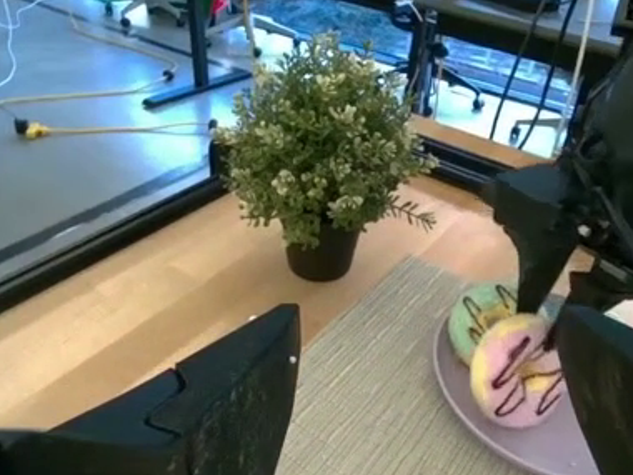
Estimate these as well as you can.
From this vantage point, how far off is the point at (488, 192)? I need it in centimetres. 41.1 centimetres
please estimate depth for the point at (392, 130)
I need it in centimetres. 43.0 centimetres
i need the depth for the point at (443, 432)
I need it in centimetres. 39.6 centimetres
